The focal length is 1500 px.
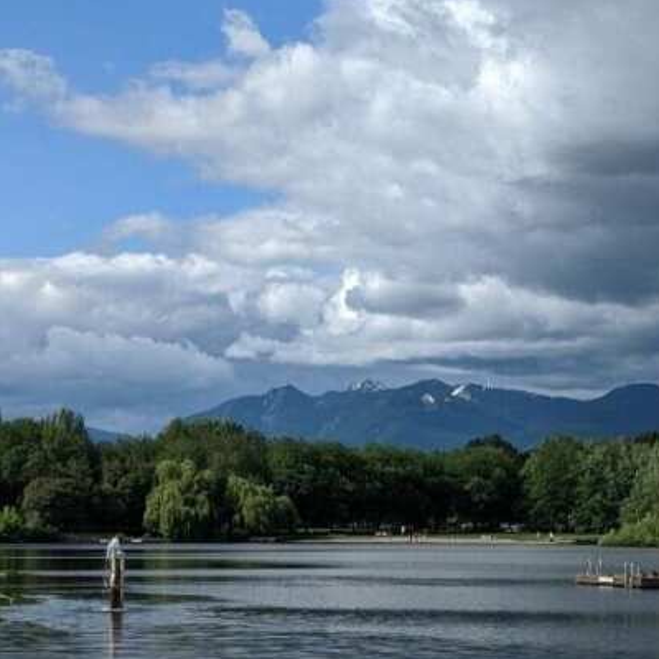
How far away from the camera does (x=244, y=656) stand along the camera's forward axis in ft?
141

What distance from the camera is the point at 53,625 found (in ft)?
174

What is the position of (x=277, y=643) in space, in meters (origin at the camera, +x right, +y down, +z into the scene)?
(-1.67, 10.05, 47.52)

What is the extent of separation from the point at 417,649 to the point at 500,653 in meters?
2.64

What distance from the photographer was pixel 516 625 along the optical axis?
57.1 meters

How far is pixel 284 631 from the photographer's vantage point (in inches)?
2062

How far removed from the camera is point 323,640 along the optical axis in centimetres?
4921

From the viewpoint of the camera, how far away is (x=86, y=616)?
5745 centimetres

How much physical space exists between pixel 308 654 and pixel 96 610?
19849 mm

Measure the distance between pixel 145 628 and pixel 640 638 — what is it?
56.7ft

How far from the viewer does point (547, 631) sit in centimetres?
5378

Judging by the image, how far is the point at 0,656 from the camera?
41.3m

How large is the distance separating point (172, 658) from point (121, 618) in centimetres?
1482

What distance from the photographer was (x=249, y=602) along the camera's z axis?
6976 centimetres

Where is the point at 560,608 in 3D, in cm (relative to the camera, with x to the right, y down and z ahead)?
(1066, 1288, 6789)

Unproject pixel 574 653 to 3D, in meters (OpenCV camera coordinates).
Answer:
(7.45, 9.87, 44.77)
